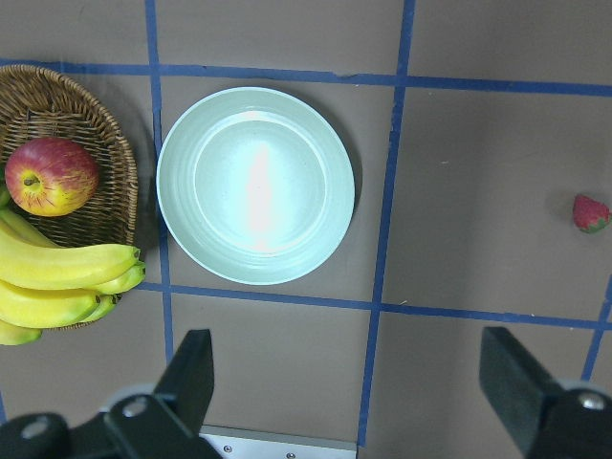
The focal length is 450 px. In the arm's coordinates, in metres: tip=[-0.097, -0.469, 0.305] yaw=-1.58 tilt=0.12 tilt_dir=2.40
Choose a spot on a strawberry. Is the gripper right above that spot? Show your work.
Strawberry: pixel (591, 214)
Spot straight below the gripper: (355, 178)
Offset right in the image ~ 0.219 m
Offset up in the image ~ -0.030 m
Image right, in the arm's axes = (cos(yaw), sin(yaw)) = (cos(-1.58), sin(-1.58)) = (-0.009, -1.000)
Image up, in the arm's axes = (-sin(yaw), cos(yaw)) = (1.000, -0.009)
Move = offset right * image right + offset up * image up = 0.219 * (-0.009, -1.000) + (-0.030) * (1.000, -0.009) = (-0.032, -0.219) m
Target = tip + move = (-0.097, -0.469) + (-0.032, -0.219) = (-0.129, -0.688) m
Distance to move = sqrt((-0.032)**2 + (-0.219)**2) = 0.221 m
Lined up (within 0.02 m)? 0.221 >= 0.02, so no
